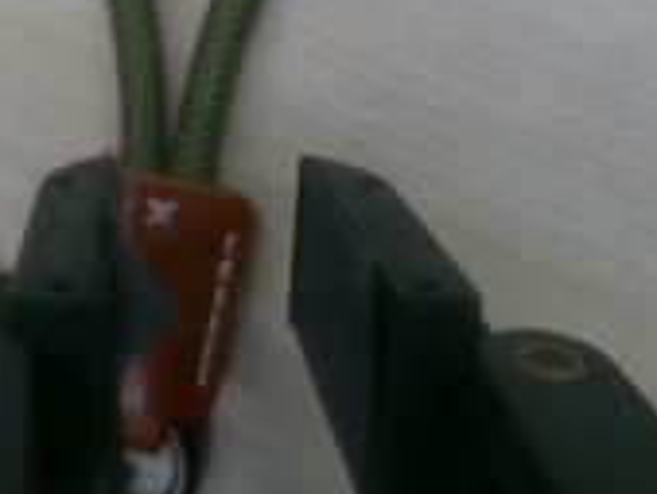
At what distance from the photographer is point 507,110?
0.411 feet

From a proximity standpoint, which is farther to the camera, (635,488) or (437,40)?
(437,40)

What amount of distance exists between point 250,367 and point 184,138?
0.120 ft

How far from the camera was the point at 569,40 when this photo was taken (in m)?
0.124

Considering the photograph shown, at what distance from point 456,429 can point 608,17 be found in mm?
76

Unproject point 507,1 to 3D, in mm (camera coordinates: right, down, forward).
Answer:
(24, -34, 123)

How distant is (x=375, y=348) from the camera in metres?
0.069

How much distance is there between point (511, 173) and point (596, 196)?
0.038ft

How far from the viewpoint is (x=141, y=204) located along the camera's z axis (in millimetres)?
98

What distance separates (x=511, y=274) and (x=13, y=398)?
0.267 feet

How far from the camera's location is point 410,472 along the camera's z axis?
0.072 meters

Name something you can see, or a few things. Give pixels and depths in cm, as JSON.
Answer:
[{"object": "red-brown tag", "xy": [192, 285], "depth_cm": 10.1}]

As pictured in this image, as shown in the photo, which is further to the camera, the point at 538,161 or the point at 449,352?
the point at 538,161

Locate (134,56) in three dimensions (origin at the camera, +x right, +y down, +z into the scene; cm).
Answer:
(-2.8, -2.7, 11.7)

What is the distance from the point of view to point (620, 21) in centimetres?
12.3

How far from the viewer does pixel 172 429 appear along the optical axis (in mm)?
125

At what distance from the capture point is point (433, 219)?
128 millimetres
